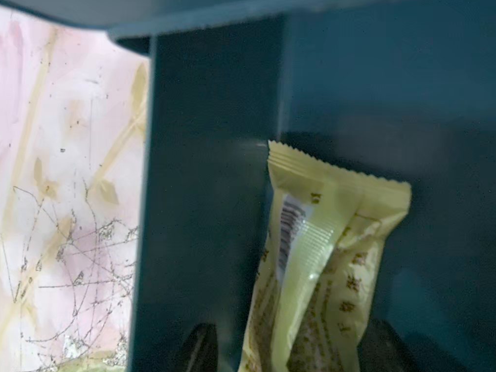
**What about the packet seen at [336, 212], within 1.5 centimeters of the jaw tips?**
Nope.

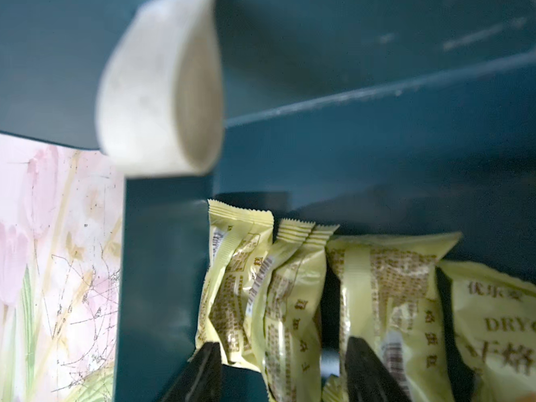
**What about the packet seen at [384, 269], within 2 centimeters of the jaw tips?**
Nope.

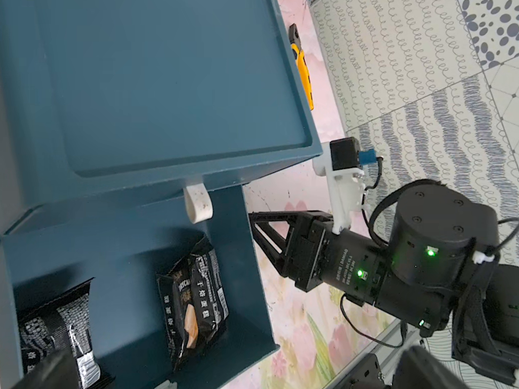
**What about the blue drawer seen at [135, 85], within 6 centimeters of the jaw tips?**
Nope.

